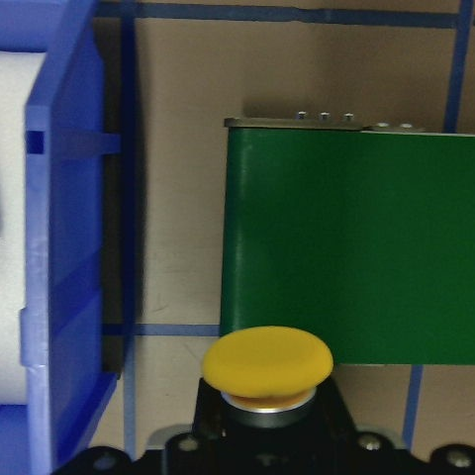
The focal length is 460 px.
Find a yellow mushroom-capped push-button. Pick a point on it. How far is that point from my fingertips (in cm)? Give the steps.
Where the fingertips would meet: pixel (273, 403), depth ≈ 16.0 cm
Yellow mushroom-capped push-button: pixel (258, 361), depth ≈ 14.9 cm
Forward = object depth - fingertip depth = 14.9 - 16.0 = -1.1 cm
Right of the fingertips ≈ -0.6 cm
Down from the fingertips ≈ -1.8 cm
Total distance = √(forward² + right² + down²) = √((-1.1)² + (-0.6)² + (-1.8)²) = 2.2 cm
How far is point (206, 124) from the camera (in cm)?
33.4
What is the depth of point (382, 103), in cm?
33.4
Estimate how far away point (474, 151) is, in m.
0.273
